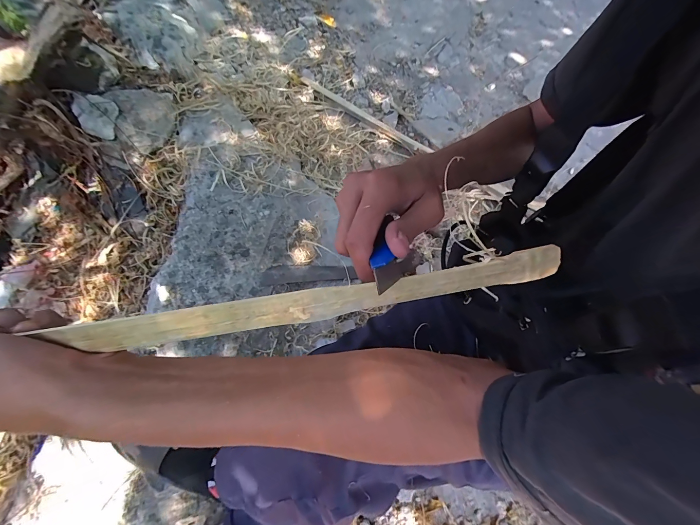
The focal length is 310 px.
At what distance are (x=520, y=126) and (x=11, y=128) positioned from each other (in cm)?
111.9

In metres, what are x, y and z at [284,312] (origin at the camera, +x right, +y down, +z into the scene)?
(-0.043, 0.033, 0.200)

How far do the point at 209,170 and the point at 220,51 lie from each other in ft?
2.054

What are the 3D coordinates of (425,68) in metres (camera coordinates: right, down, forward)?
(0.319, -0.823, 1.303)

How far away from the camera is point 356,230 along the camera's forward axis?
0.733 ft

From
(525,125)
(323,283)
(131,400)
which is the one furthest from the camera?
(323,283)

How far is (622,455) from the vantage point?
156mm

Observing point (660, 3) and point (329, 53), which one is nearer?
point (660, 3)

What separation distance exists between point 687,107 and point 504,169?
159 millimetres

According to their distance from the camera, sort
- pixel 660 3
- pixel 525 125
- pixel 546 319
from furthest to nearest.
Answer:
pixel 525 125 → pixel 546 319 → pixel 660 3

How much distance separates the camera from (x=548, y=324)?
0.988ft

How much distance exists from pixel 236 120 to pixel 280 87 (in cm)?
27.6

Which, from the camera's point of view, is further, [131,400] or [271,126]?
[271,126]

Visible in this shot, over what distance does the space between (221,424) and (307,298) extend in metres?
0.091

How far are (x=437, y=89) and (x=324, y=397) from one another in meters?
1.336

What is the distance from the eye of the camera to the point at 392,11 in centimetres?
146.6

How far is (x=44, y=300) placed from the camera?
87.5 centimetres

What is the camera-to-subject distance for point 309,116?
107.4 cm

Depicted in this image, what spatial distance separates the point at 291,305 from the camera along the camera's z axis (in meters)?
0.199

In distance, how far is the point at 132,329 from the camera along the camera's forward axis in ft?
0.622

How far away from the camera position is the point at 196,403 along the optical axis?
0.605 feet

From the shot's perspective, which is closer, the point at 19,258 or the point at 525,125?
the point at 525,125

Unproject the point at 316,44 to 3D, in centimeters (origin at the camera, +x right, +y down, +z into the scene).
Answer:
(-13.8, -91.1, 128.6)
